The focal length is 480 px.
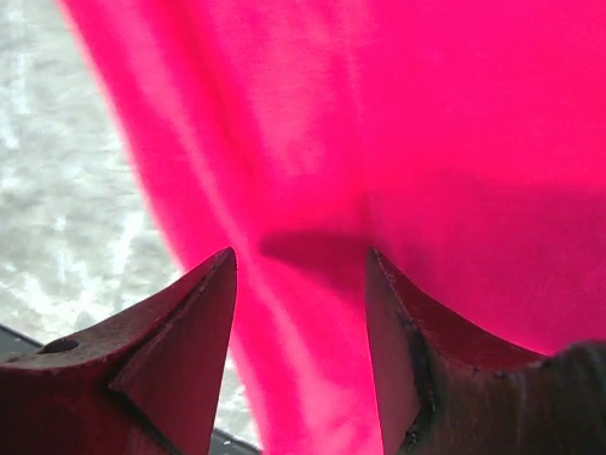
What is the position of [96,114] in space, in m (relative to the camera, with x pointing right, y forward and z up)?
(-0.081, 0.186, 0.044)

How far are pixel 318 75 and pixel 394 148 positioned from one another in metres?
0.031

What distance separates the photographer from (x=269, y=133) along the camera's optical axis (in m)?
0.151

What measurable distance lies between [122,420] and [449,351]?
1.89 inches

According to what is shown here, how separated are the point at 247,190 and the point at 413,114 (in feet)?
0.205

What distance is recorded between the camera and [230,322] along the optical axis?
0.466ft

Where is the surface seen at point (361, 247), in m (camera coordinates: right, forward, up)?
(0.019, 0.157, -0.006)

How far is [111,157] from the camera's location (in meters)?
0.193

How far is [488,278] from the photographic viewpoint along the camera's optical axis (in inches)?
5.69

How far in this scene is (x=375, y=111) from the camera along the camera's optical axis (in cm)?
13.5

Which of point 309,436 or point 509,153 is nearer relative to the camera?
point 509,153

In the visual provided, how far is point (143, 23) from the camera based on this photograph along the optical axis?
148 mm

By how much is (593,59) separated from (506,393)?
0.317 ft

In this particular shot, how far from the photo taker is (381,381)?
0.361ft

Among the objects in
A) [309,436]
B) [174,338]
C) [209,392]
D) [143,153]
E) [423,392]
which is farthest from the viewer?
[309,436]

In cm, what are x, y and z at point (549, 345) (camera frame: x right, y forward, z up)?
(7.7, 14.8, -3.7)

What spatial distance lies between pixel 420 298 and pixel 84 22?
0.463 feet

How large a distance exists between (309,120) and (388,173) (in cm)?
2.9

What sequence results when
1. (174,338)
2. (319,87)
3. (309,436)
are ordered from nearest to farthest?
(174,338) < (319,87) < (309,436)

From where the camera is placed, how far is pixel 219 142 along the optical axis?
0.158 metres

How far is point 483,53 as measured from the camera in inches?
4.56

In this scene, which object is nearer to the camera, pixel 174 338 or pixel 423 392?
pixel 423 392

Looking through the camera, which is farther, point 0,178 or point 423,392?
point 0,178
